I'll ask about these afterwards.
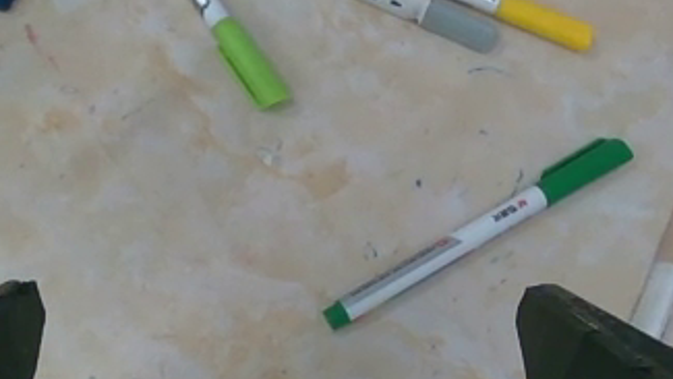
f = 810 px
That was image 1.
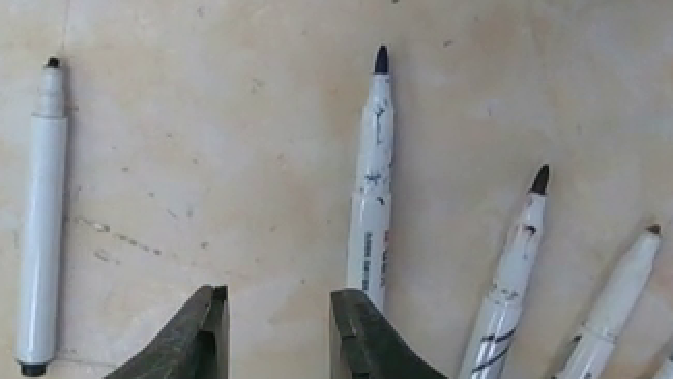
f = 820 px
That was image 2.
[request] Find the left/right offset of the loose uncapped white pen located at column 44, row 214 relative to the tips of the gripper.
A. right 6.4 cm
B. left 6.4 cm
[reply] B.
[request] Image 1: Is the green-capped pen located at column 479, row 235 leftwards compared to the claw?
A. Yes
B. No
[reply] B.
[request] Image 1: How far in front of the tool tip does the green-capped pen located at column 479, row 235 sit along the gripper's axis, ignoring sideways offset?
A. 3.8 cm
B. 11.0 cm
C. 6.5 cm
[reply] B.
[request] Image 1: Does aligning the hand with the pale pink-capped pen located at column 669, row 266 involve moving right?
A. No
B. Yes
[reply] B.
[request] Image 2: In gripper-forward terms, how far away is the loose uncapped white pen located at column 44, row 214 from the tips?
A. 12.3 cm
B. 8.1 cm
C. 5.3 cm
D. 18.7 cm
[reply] C.
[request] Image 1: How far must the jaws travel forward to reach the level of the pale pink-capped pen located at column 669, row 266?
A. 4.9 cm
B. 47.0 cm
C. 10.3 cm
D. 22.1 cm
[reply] C.
